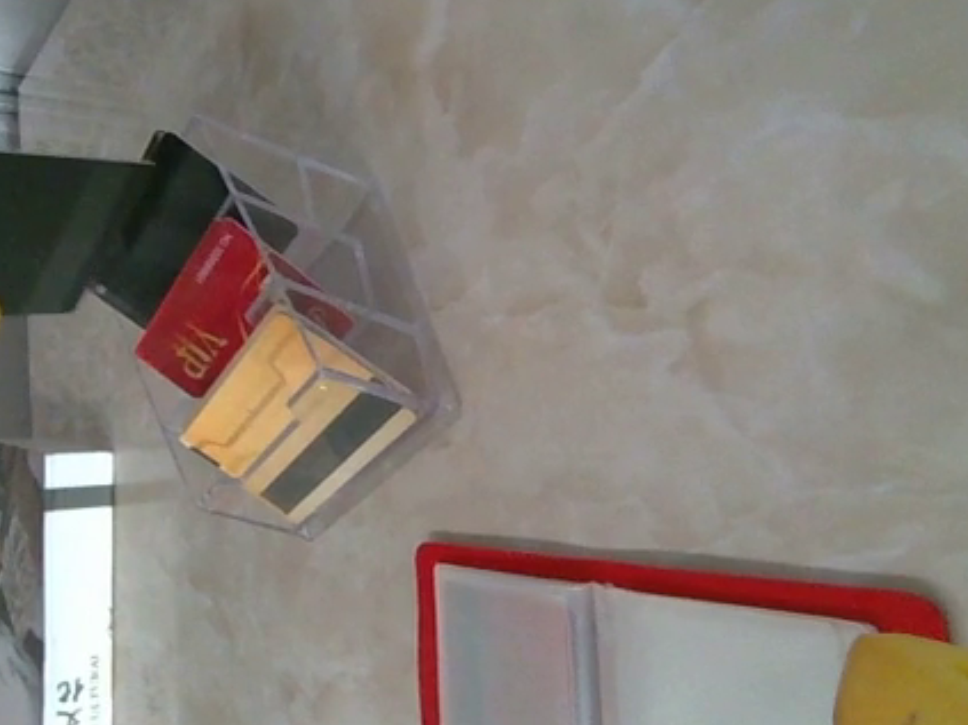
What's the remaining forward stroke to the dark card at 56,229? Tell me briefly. Roughly 20.9 centimetres ahead of the tips.
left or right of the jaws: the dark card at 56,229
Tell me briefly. Should be left.
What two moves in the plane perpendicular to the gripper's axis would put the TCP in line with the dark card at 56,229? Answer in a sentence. Move 10.9 centimetres left and 2.1 centimetres down.
